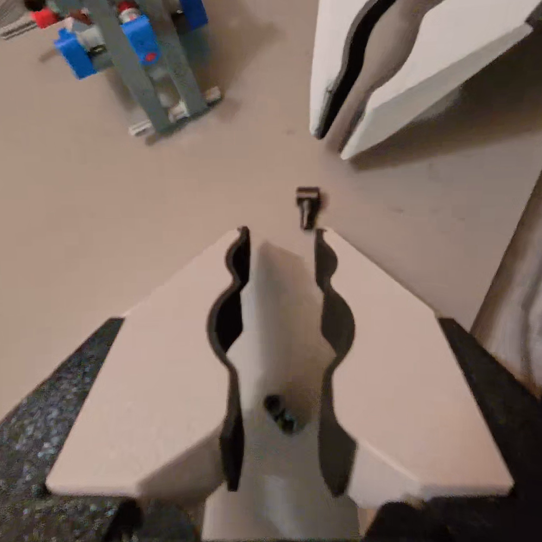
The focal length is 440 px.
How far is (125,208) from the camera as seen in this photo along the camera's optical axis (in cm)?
18.0

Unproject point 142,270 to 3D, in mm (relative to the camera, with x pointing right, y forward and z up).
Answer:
(-49, 171, 0)

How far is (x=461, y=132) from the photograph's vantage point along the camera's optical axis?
0.157 m

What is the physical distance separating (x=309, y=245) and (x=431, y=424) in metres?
0.095

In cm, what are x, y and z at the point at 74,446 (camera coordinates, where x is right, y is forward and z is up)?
(-3.1, 7.0, -2.8)

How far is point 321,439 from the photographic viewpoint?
7.9 cm

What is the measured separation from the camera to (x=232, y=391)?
0.078m

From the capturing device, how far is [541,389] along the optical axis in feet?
0.461

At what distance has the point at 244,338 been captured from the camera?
156 mm

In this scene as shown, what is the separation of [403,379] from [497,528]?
28 mm

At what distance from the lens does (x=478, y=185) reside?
151mm

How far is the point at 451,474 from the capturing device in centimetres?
6.4
